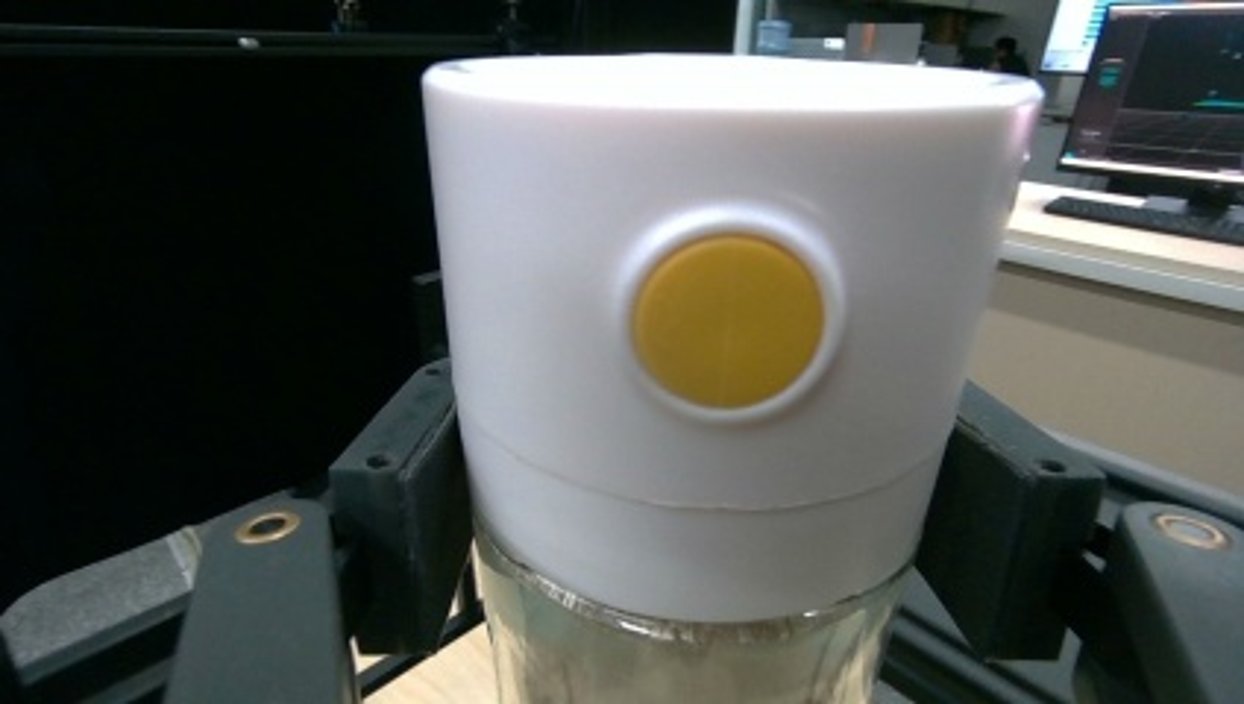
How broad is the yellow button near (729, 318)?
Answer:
15 millimetres.
